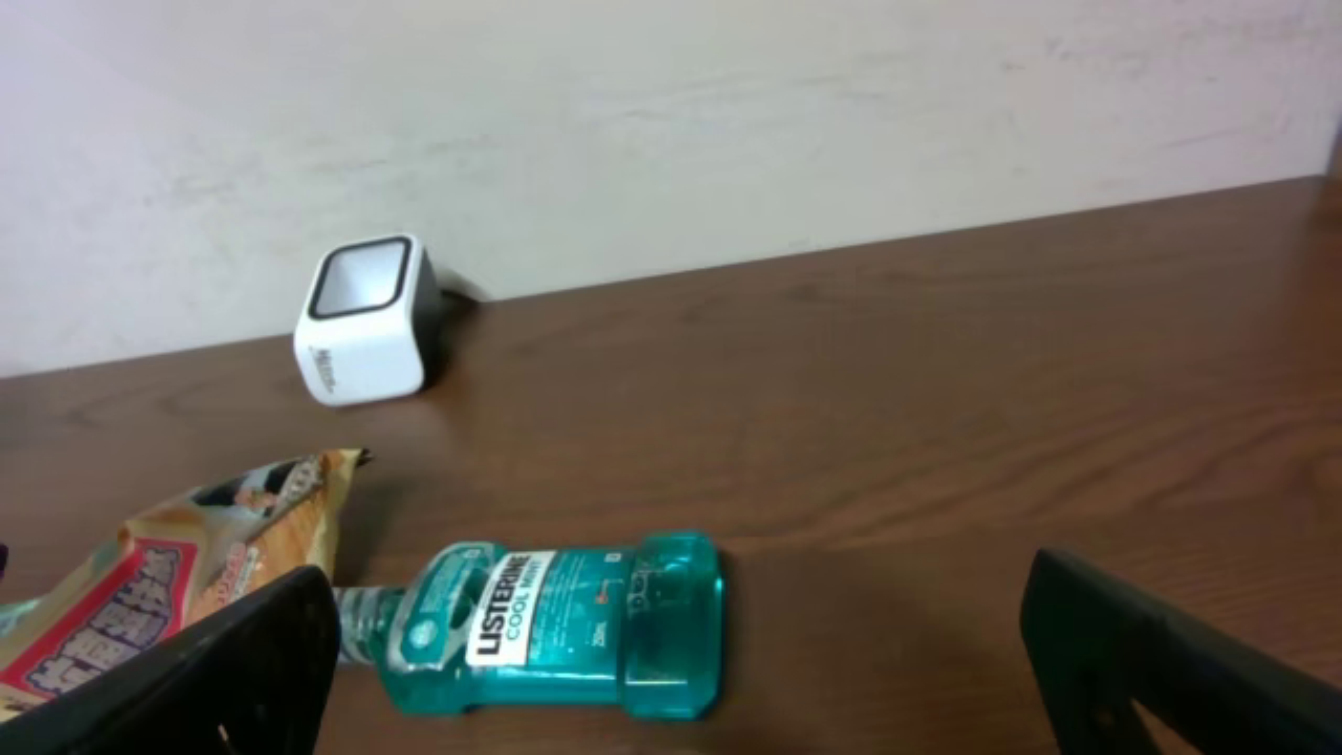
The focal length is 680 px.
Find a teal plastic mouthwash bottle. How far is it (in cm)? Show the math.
Position in the image: (537, 628)
Opposite edges: (529, 552), (529, 703)
Size in pixels = 703 - 552 = 151 px
Real size ~ 5.9 cm
Depth = focal length * real size / size in pixels = 680 * 5.9 / 151 = 26.6 cm
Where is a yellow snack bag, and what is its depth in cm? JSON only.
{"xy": [225, 535], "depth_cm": 30.0}
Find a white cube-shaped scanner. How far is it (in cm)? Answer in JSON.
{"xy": [370, 321], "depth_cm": 47.1}
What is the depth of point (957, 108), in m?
0.530
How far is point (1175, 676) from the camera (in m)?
0.067
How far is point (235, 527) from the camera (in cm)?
30.1
